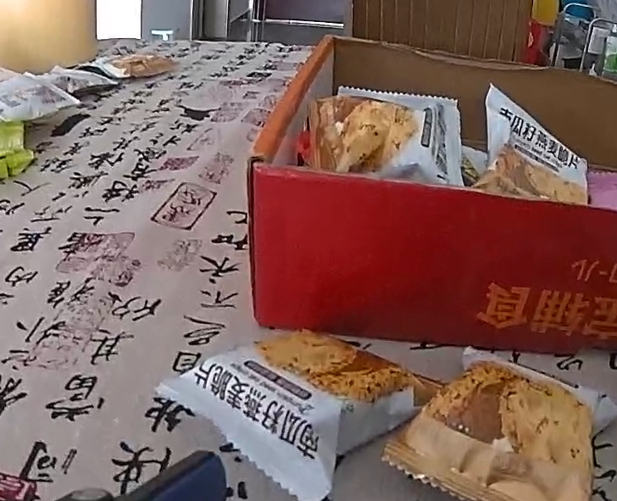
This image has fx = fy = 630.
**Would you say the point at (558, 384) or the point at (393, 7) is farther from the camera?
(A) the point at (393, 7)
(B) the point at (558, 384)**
(A) the point at (393, 7)

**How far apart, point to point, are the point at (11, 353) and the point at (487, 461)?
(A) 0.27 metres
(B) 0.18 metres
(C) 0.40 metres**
(B) 0.18 metres

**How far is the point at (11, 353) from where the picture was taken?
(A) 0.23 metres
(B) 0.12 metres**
(A) 0.23 metres

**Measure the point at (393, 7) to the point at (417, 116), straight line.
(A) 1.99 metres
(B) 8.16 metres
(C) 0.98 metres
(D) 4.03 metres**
(C) 0.98 metres

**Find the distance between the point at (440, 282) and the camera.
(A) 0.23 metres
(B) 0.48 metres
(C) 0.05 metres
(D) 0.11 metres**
(A) 0.23 metres

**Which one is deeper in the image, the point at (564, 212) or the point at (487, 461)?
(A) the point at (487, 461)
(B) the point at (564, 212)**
(B) the point at (564, 212)

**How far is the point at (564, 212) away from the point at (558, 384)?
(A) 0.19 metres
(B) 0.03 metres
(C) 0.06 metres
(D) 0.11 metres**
(C) 0.06 metres

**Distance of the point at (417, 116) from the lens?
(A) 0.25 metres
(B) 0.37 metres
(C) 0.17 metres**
(A) 0.25 metres

